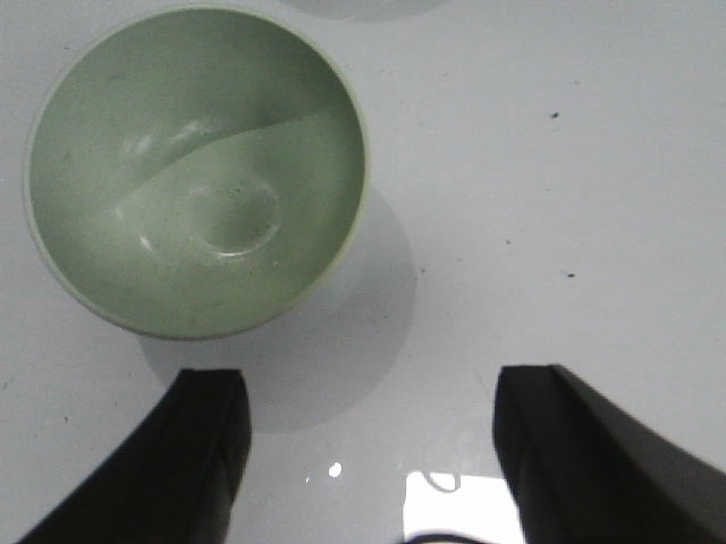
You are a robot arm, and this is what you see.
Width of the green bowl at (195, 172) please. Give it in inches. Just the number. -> 5.3
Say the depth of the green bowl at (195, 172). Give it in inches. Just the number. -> 11.2
